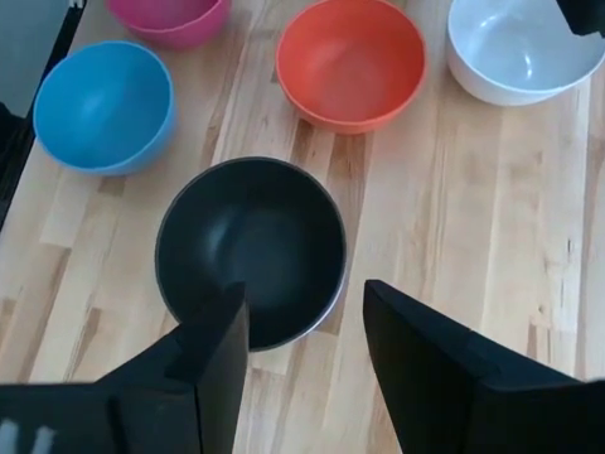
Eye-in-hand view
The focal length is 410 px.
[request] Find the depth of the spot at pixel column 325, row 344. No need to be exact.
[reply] 42 cm.
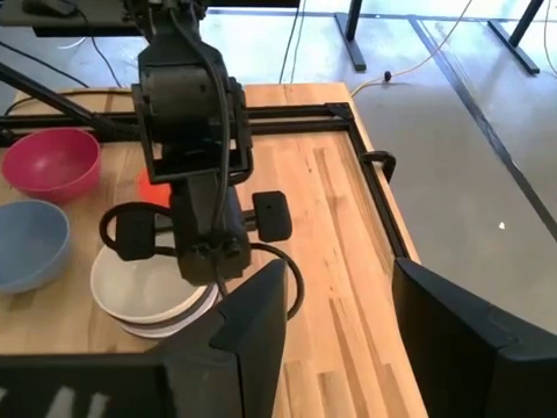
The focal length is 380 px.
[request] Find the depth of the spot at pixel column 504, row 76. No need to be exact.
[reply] 278 cm.
